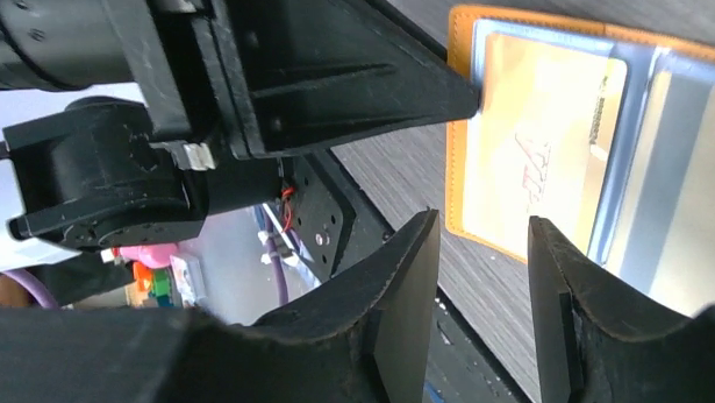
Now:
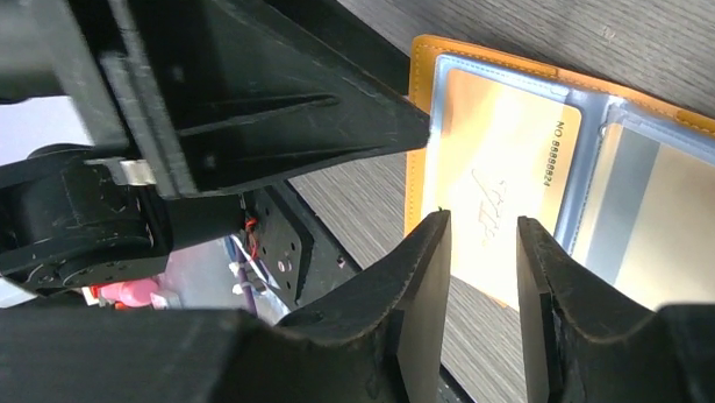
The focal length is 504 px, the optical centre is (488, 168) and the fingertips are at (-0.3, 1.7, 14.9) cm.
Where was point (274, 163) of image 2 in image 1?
[334, 128]
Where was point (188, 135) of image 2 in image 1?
[260, 97]
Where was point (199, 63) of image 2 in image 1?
[272, 29]
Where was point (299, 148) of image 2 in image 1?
[357, 115]
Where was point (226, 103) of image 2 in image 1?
[292, 69]
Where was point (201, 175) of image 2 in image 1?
[269, 136]
